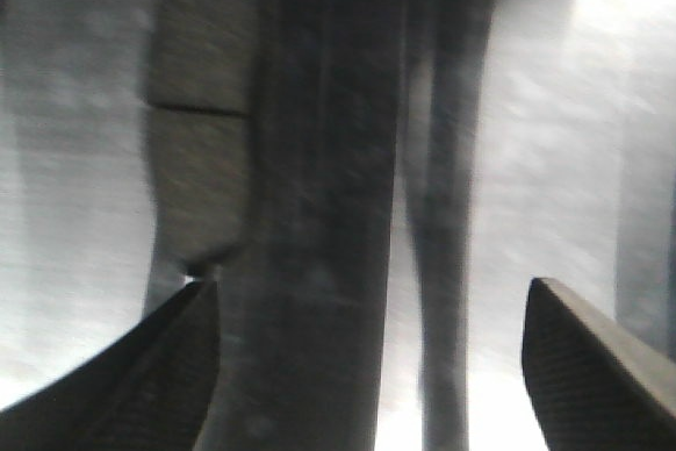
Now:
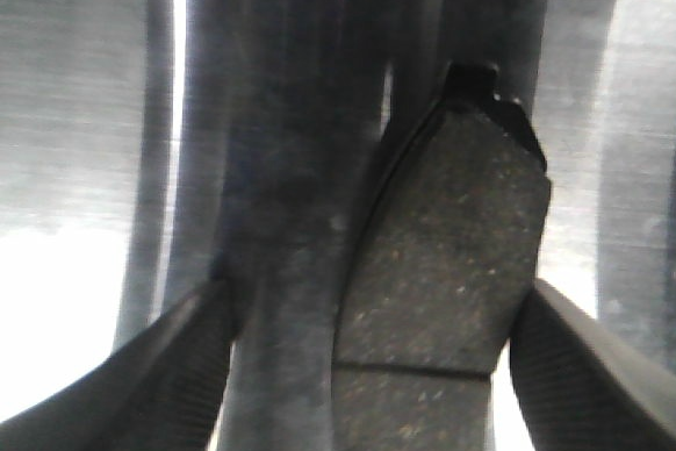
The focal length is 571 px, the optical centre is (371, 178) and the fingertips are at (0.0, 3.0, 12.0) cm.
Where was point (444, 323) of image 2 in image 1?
[204, 72]
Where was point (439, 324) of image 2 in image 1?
[201, 73]
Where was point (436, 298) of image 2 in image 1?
[195, 53]
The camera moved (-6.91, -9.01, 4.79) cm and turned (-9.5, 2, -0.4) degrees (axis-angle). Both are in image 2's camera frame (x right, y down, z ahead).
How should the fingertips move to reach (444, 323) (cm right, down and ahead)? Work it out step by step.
Same point in image 1: (204, 72)
Lens distortion: small
Without the rotation = (204, 72) rotated by (9.5, -2, 0.4) degrees = (175, -33)
Disparity in y = -33 - 323 = -356 px
Pixels from centre = -33 - 178 = -211 px
Depth = (focal length × move down - pixels from centre × move ahead) / disparity = (571 × (-9.01) - (-211) × 4.79) / (-356) = (-5144.71 - (-1010.69)) / (-356) = -4134.02 / (-356) = 11.6 cm
Right of the camera = (x - centre x) × depth / focal length = (444 - 371) × 11.6 / 571 = 1.5 cm
Down from the camera = (y - centre y) × depth / focal length = (323 - 178) × 11.6 / 571 = 2.9 cm
From the fingertips = (right, down, depth) - fingertips = (1.5, 2.9, 11.6) - (0.0, 3.0, 12.0) = (1.5, -0.1, -0.4) cm
Between the fingers? yes
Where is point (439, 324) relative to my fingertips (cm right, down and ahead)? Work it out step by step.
Same point in image 1: (201, 73)
Lens distortion: small
Without the rotation = (201, 73) rotated by (9.5, -2, 0.4) degrees = (172, -32)
Disparity in y = -32 - 324 = -356 px
Pixels from centre = -32 - 178 = -210 px
Depth = (focal length × move down - pixels from centre × move ahead) / disparity = (571 × (-9.01) - (-210) × 4.79) / (-356) = (-5144.71 - (-1005.9)) / (-356) = -4138.81 / (-356) = 11.6 cm
Right of the camera = (x - centre x) × depth / focal length = (439 - 371) × 11.6 / 571 = 1.4 cm
Down from the camera = (y - centre y) × depth / focal length = (324 - 178) × 11.6 / 571 = 3.0 cm
From the fingertips = (right, down, depth) - fingertips = (1.4, 3.0, 11.6) - (0.0, 3.0, 12.0) = (1.4, 0.0, -0.4) cm
Between the fingers? yes
